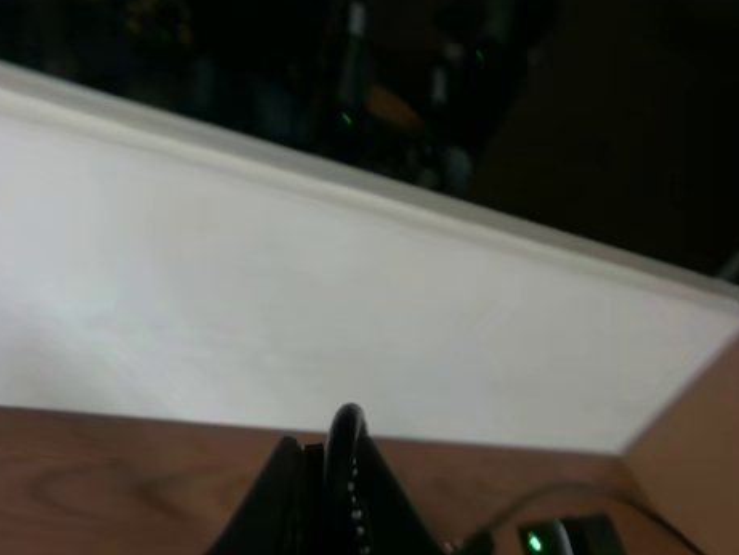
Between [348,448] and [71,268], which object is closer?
[348,448]

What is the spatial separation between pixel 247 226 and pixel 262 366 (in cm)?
20.4

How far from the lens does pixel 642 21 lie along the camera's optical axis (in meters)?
0.810

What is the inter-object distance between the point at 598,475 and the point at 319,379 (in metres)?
0.609

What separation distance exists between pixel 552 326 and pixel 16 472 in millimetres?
691

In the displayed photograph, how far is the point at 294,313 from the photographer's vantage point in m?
0.609

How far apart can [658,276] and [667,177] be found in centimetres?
23.1

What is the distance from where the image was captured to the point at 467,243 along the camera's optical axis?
0.623 meters

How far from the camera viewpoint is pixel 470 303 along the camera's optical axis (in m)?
0.686

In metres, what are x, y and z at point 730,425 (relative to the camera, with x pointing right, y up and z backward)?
(0.595, -0.246, -0.907)

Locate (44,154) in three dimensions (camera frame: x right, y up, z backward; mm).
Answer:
(-280, 106, -425)

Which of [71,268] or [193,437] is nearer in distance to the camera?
[71,268]

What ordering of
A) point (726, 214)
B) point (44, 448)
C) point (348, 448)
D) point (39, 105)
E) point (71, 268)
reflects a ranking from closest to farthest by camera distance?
point (348, 448) → point (39, 105) → point (71, 268) → point (44, 448) → point (726, 214)

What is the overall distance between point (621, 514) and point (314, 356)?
641 mm

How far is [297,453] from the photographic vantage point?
0.083m

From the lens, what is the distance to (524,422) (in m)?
0.897

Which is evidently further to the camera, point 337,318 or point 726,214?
point 726,214

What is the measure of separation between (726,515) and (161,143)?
39.90 inches

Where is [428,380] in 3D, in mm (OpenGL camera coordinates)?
(83, -148, -756)

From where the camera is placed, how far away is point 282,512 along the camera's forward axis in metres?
0.065

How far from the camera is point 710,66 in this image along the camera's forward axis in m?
0.850

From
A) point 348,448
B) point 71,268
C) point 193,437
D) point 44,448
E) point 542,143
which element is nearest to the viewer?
point 348,448

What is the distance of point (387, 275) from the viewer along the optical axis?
61.5 centimetres
